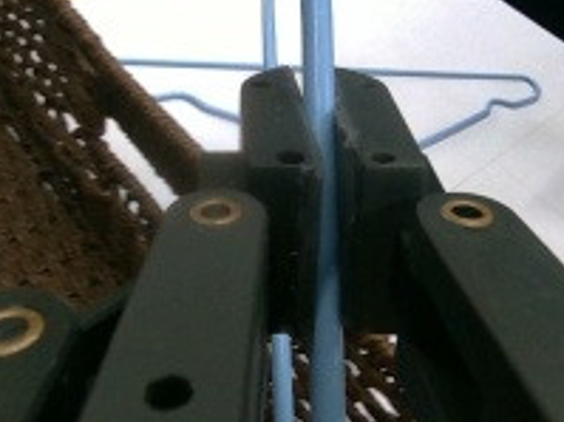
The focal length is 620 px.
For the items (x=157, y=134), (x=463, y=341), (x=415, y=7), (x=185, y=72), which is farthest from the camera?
(x=415, y=7)

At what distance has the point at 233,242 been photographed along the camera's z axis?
0.076 m

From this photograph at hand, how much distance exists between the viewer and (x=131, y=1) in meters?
0.481

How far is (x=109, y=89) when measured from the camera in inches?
10.46

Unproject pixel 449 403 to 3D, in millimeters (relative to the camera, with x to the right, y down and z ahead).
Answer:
(20, 23, 76)

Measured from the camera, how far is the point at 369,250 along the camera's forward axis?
0.091 meters

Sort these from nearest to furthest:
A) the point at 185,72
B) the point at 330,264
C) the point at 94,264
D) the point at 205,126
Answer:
the point at 330,264, the point at 94,264, the point at 205,126, the point at 185,72

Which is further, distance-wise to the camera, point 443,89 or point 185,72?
point 443,89

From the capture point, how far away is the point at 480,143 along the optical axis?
19.16 inches

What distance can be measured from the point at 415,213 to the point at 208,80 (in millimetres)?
382

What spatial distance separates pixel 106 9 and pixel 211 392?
463 mm

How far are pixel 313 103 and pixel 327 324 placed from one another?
38 mm

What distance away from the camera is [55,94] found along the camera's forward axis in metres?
0.305

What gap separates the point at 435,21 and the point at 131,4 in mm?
293

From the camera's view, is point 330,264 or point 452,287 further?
point 330,264

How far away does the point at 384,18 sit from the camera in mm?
572

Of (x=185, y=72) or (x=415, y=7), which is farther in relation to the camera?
(x=415, y=7)

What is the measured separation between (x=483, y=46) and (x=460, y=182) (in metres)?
0.208

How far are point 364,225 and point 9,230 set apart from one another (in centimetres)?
27.4

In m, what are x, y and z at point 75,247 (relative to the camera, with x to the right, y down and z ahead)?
(-0.109, 0.019, 0.322)

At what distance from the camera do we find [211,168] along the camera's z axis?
98 millimetres

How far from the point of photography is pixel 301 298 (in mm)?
94

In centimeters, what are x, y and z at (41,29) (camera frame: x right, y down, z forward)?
(-11.8, -8.9, 29.2)
